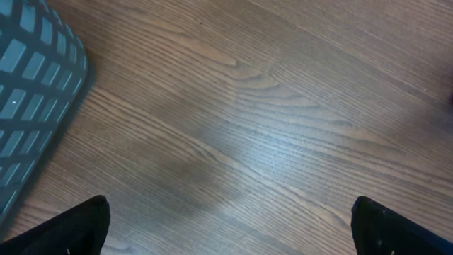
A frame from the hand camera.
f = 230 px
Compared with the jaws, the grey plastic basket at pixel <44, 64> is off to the left.
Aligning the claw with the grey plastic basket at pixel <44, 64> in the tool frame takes 0.16 metres left and 0.04 metres up.
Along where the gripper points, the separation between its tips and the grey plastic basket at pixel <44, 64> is 0.13 metres.
